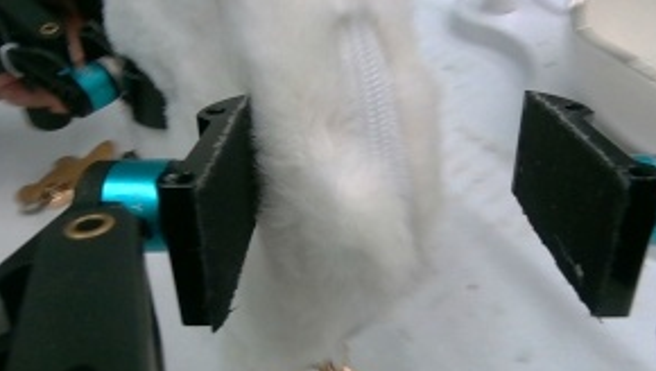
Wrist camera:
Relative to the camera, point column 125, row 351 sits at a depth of 0.05 m.
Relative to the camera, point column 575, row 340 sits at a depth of 0.17 m.
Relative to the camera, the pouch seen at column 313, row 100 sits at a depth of 0.11 m.
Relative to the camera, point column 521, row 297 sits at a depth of 0.19 m.
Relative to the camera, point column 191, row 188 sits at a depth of 0.07 m.
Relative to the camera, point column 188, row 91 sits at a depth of 0.14 m.
